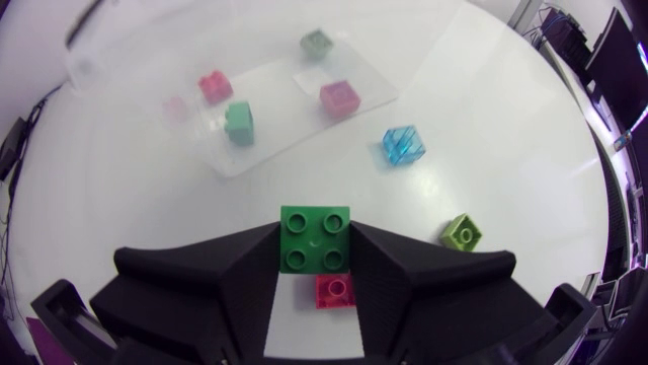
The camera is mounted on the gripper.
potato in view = false
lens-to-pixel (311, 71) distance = 27.3 centimeters
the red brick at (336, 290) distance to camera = 15.4 centimeters
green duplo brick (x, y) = (316, 238)
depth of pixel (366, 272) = 7.1 centimeters
